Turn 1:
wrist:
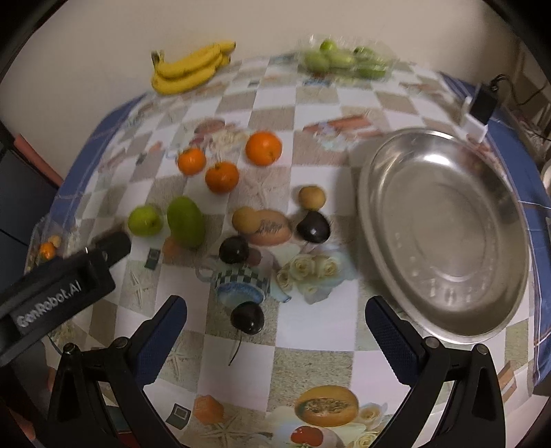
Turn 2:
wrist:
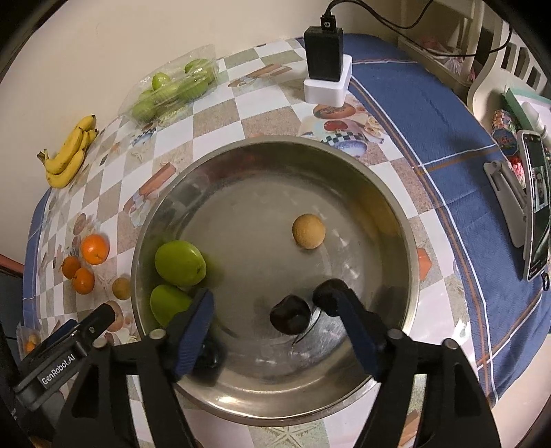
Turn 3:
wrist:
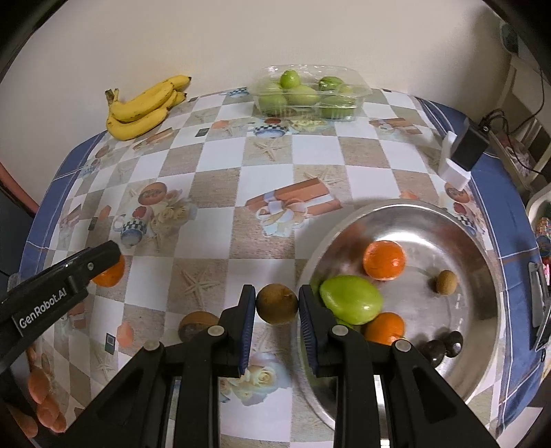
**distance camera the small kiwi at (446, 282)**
15.3 centimetres.

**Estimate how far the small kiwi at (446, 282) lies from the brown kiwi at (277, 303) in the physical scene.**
17.1 centimetres.

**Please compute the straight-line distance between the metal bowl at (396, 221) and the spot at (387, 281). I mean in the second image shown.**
4.5 centimetres.

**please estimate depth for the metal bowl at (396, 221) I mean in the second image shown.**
13.2 centimetres.

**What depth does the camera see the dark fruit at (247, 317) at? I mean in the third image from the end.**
15.4 centimetres.

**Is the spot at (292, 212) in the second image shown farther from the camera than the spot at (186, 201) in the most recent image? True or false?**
False.

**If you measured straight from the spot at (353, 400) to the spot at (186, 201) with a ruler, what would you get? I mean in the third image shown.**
25.9 centimetres.

